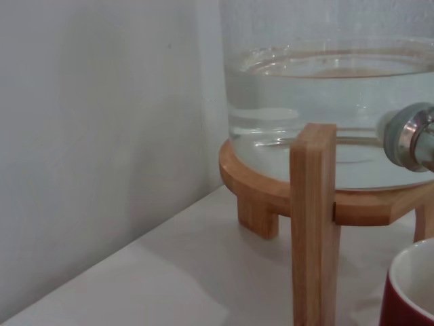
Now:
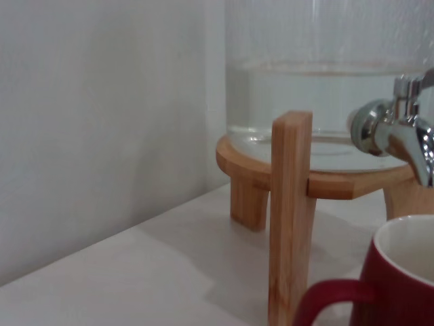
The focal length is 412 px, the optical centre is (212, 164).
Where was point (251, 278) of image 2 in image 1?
[268, 301]
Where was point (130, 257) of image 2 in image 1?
[131, 283]
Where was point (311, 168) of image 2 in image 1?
[336, 188]
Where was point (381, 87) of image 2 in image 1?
[419, 88]
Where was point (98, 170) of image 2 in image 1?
[86, 187]
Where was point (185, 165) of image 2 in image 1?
[183, 166]
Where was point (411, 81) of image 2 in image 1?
out of view
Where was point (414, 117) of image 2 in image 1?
out of view
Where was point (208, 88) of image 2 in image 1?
[203, 79]
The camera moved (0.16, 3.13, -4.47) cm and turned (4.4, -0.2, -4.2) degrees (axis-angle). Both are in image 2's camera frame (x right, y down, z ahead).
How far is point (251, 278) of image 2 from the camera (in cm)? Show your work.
In image 1: (268, 301)
Lens distortion: small
Corrected for the turn = (268, 301) rotated by (-4.4, 0.2, 4.2) degrees = (259, 341)
Shift in y = 341 − 278 = 63 px
Pixels from centre = 341 − 164 = 177 px
Depth = (focal length × move down − pixels from centre × move ahead) ÷ shift = (412 × 3.13 − 177 × (-4.47)) ÷ 63 = (1289.56 − (-791.19)) ÷ 63 = 2080.75 ÷ 63 = 33.0 cm
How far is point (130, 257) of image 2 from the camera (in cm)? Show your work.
In image 1: (131, 283)
Lens distortion: small
Corrected for the turn = (131, 283) rotated by (-4.4, 0.2, 4.2) degrees = (121, 312)
Shift in y = 312 − 257 = 55 px
Pixels from centre = 312 − 164 = 148 px
Depth = (focal length × move down − pixels from centre × move ahead) ÷ shift = (412 × 3.13 − 148 × (-4.47)) ÷ 55 = (1289.56 − (-661.56)) ÷ 55 = 1951.12 ÷ 55 = 35.5 cm
